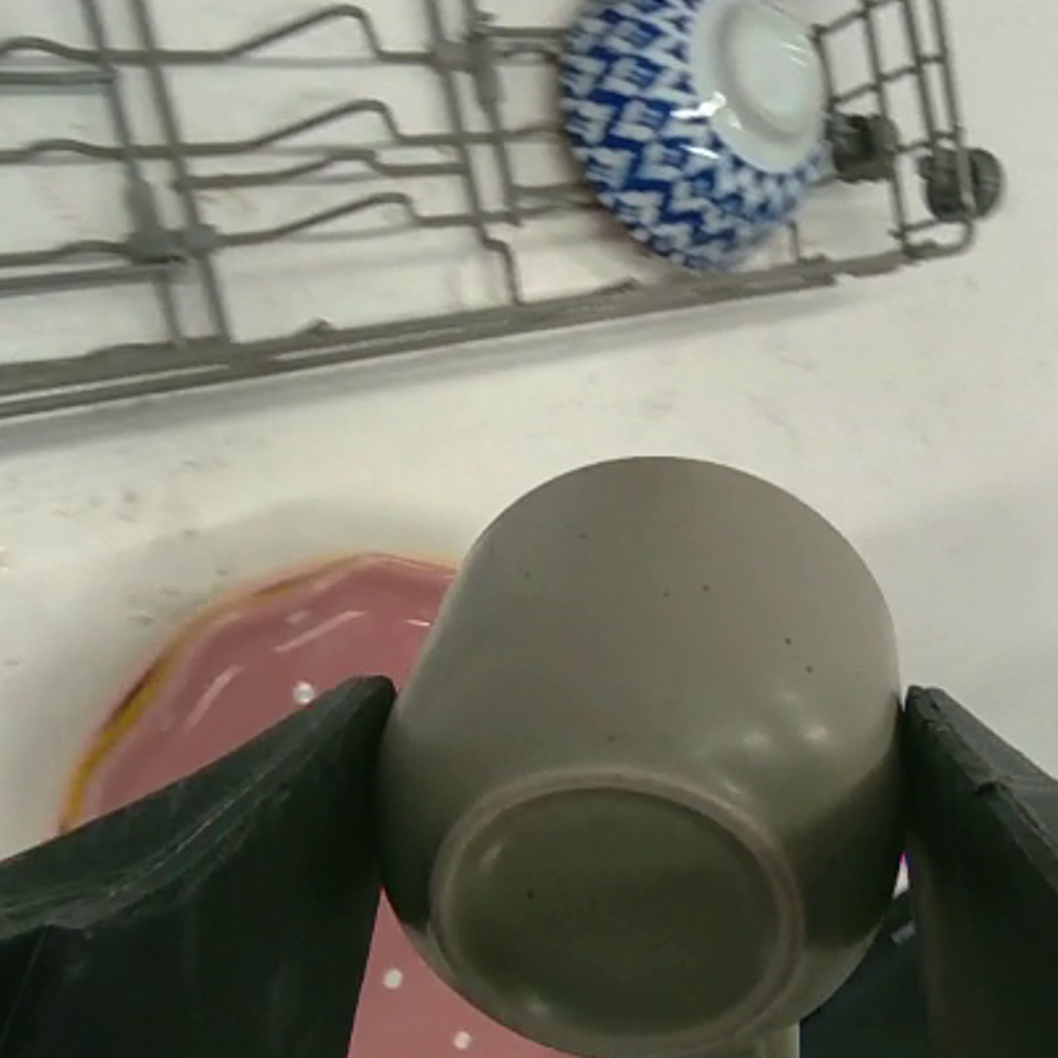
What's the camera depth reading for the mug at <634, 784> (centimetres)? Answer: 10.8
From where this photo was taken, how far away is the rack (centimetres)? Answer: 36.5
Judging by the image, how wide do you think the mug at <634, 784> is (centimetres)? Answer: 5.7
